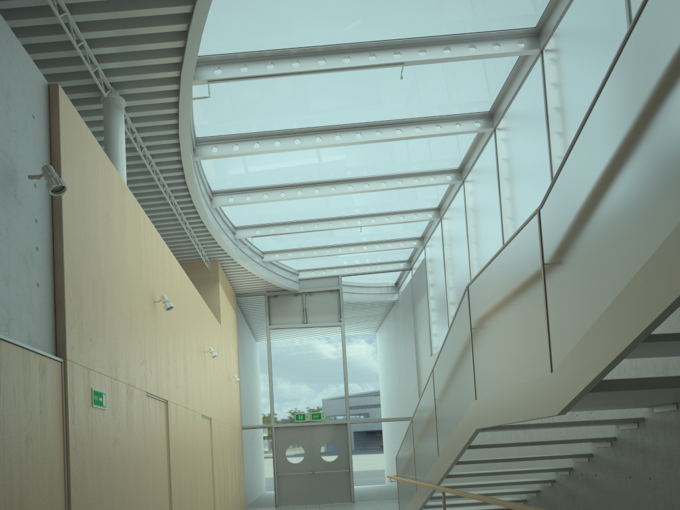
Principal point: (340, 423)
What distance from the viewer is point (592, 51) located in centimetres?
563

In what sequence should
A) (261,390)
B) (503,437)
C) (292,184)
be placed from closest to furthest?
(503,437) → (292,184) → (261,390)

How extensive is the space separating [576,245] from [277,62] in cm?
525

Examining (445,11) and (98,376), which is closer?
(98,376)

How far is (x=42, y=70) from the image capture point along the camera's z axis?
561 cm

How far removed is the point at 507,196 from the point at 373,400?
24.7ft

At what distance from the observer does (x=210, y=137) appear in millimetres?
8086

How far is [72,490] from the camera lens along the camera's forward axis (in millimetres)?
4028

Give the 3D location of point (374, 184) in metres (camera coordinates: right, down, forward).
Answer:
(0.61, -4.26, 10.05)

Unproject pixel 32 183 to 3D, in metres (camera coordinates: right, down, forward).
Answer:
(-2.09, -1.63, 3.83)

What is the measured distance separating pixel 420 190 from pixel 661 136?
9.25 metres

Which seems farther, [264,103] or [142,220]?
[264,103]

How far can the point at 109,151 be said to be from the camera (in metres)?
5.95

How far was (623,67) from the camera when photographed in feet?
8.03

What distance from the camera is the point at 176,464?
7.25 metres

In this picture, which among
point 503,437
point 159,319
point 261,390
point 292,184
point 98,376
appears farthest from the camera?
point 261,390

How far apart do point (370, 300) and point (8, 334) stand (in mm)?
12385

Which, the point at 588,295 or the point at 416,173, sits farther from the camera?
the point at 416,173

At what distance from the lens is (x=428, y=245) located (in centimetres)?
1312

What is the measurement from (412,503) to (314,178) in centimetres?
587

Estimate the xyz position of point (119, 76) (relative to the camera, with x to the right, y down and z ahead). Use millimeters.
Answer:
(-2279, -3601, 5841)

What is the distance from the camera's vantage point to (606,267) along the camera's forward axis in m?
2.67

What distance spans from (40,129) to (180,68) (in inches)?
99.4
